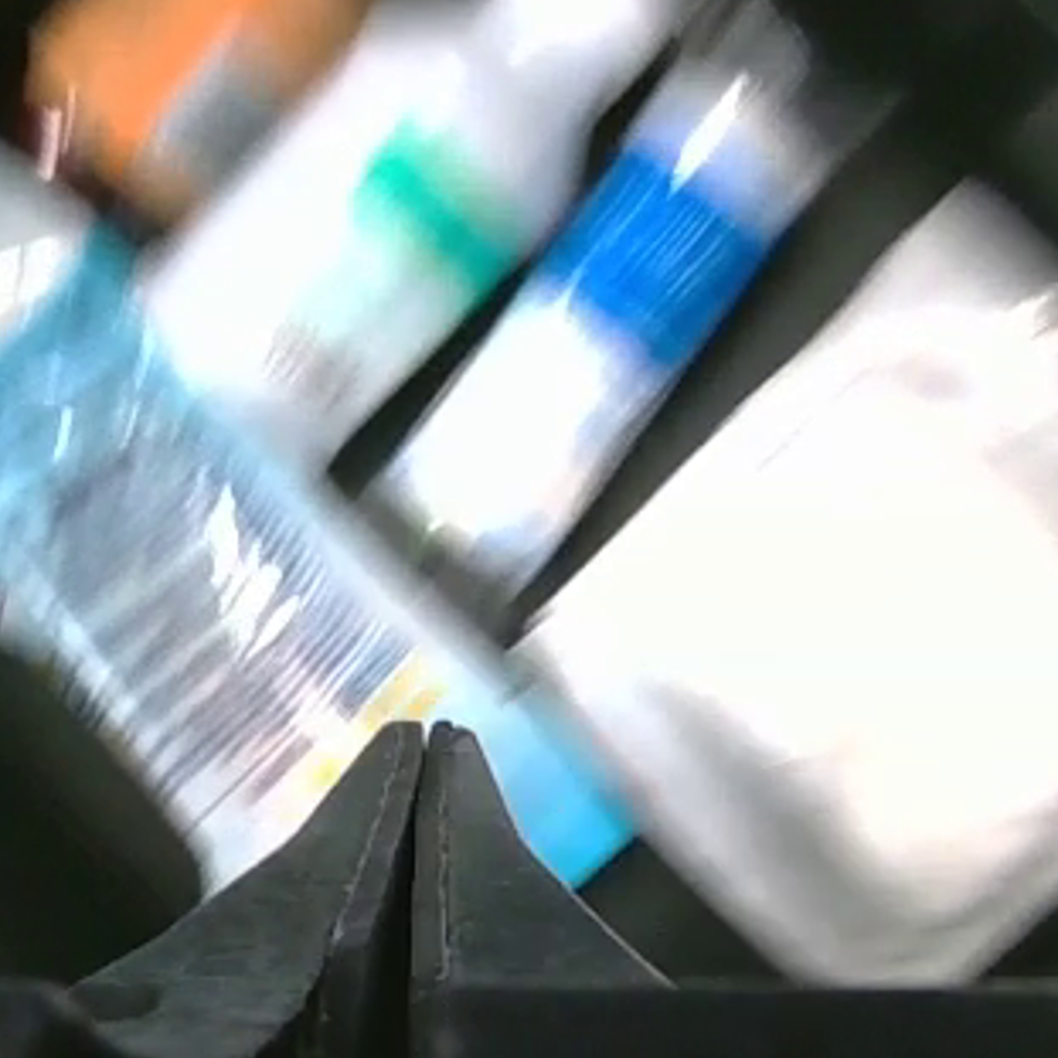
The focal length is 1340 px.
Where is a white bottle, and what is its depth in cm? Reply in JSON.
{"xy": [423, 171], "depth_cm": 20.9}
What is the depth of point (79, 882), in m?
0.256
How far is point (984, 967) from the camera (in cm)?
22.9
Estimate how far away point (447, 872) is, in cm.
9.8
